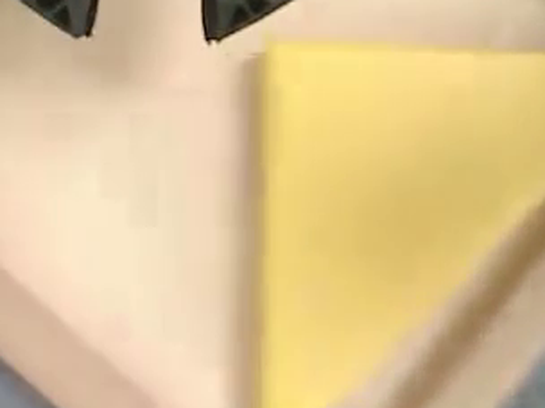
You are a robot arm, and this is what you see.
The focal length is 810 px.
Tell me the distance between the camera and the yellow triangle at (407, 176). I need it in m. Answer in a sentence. Looking through the camera, the yellow triangle at (407, 176) is about 0.141 metres away.
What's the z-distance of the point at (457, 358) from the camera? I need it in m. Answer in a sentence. As far as I can tell, the point at (457, 358) is 0.141 metres from the camera.
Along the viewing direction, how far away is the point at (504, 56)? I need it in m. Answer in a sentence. The distance from the camera to the point at (504, 56) is 0.145 metres.
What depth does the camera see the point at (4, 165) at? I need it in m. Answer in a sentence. The estimated depth of the point at (4, 165) from the camera is 0.139 metres.
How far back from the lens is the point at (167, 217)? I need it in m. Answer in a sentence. In this image, the depth of the point at (167, 217) is roughly 0.141 metres.
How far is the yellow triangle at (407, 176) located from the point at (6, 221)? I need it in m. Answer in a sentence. From the yellow triangle at (407, 176) to the point at (6, 221) it is 0.069 metres.
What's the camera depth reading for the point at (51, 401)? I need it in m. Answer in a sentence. In this image, the depth of the point at (51, 401) is roughly 0.132 metres.
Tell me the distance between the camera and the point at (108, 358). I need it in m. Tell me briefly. The point at (108, 358) is at a depth of 0.138 metres.
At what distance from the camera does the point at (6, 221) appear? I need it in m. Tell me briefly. The depth of the point at (6, 221) is 0.138 metres.
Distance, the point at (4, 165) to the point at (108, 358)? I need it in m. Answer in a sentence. The distance separating the point at (4, 165) and the point at (108, 358) is roughly 0.038 metres.
